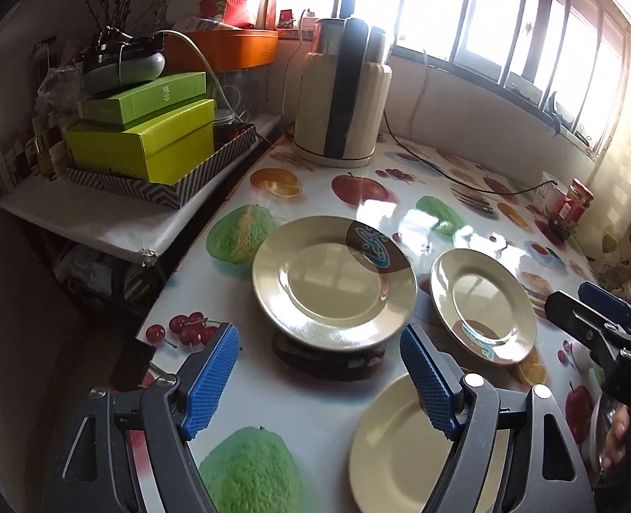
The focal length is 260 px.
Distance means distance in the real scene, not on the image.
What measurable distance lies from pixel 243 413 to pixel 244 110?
1.769ft

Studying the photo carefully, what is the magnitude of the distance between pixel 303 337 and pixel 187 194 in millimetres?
236

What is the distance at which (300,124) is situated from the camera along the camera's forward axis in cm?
38.4

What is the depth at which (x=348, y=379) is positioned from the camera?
18.4 cm

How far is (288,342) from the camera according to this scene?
20.0cm

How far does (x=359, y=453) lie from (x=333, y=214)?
0.835 feet

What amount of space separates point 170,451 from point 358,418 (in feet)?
0.509

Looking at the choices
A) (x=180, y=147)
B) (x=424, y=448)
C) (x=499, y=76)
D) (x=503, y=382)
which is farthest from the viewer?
(x=499, y=76)

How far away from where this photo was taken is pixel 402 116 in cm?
53.0

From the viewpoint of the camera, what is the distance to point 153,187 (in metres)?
0.274

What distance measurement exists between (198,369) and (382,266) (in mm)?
204

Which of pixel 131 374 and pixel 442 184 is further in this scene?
pixel 442 184

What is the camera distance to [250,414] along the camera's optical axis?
0.515 feet

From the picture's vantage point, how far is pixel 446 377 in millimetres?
73

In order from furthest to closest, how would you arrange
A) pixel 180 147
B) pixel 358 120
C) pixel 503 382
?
pixel 358 120 > pixel 180 147 > pixel 503 382

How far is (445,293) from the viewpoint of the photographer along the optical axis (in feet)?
0.764

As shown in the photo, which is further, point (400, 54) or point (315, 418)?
point (400, 54)

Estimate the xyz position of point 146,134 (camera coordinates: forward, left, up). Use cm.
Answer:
(23.6, 19.9, 14.4)

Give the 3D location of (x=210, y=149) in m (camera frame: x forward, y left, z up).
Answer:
(0.376, 0.170, 0.174)

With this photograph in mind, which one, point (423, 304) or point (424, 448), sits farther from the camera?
point (423, 304)

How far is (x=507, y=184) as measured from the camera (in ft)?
1.691

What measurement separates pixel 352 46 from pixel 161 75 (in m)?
0.302

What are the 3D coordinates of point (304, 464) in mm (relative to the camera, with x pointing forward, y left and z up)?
(136, 7, -141)
